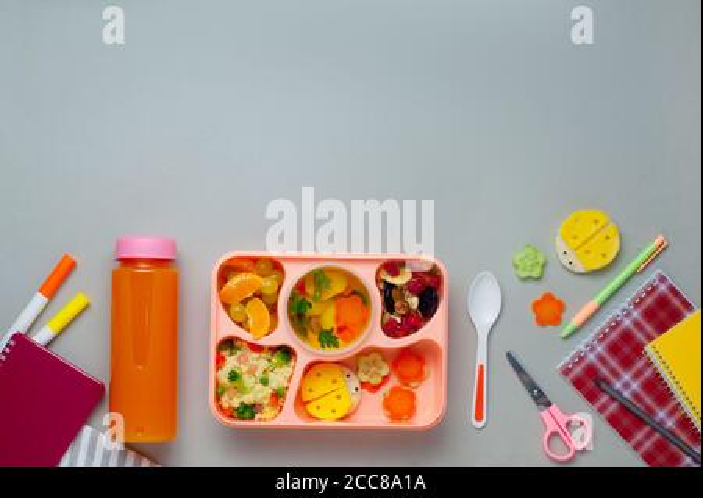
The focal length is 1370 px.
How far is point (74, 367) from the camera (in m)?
1.357
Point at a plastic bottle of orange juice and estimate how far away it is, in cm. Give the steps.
Location: (144, 339)
Endpoints: (144, 238), (146, 442)
Apparent span = √((146 − 144)² + (442 − 238)²) = 204 px
Actual span ≈ 20.0 cm
Distance from the camera = focal length × actual span ÷ apparent span = 1370 × 20.0 ÷ 204 = 134.3 cm
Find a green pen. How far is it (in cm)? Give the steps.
Location: (616, 284)
Endpoints: (561, 336), (664, 238)
Apparent span = √((664 − 561)² + (336 − 238)²) = 142 px
Actual span ≈ 14.4 cm
Distance from the camera = focal length × actual span ÷ apparent span = 1370 × 14.4 ÷ 142 = 138.9 cm
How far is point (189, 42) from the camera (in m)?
1.378
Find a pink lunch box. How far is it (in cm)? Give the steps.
Location: (347, 358)
Endpoints: (213, 323), (444, 364)
Apparent span = √((444 − 213)² + (364 − 323)²) = 235 px
Actual span ≈ 23.1 cm
Distance from the camera = focal length × actual span ÷ apparent span = 1370 × 23.1 ÷ 235 = 134.7 cm
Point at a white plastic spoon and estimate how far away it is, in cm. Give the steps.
Location: (483, 323)
Endpoints: (478, 428), (486, 272)
Apparent span = √((486 − 478)² + (428 − 272)²) = 156 px
Actual span ≈ 15.8 cm
Distance from the camera = focal length × actual span ÷ apparent span = 1370 × 15.8 ÷ 156 = 138.8 cm
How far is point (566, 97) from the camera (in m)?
1.389
